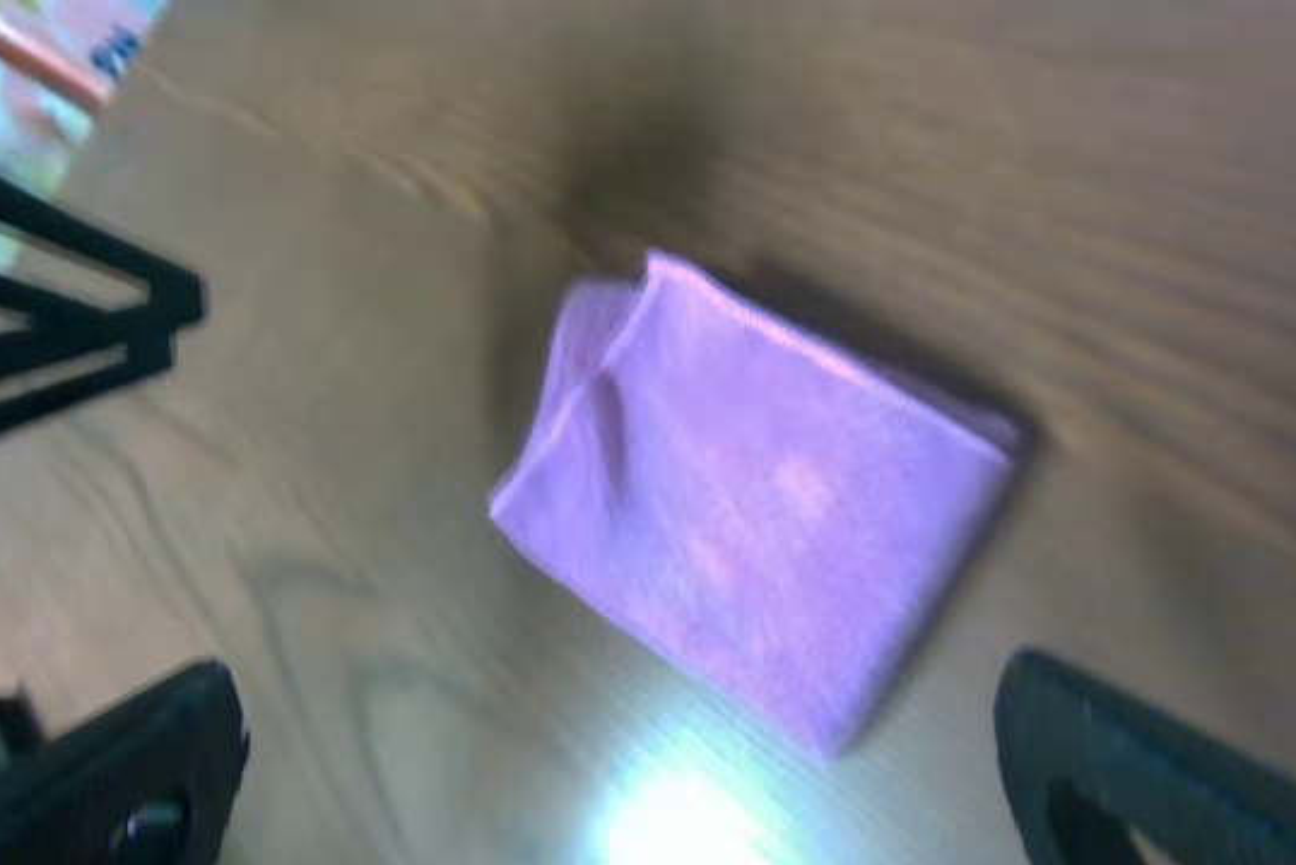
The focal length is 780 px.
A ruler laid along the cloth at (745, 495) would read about sixteen centimetres.
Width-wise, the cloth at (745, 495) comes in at eleven centimetres.
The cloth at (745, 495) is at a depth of twenty-five centimetres.
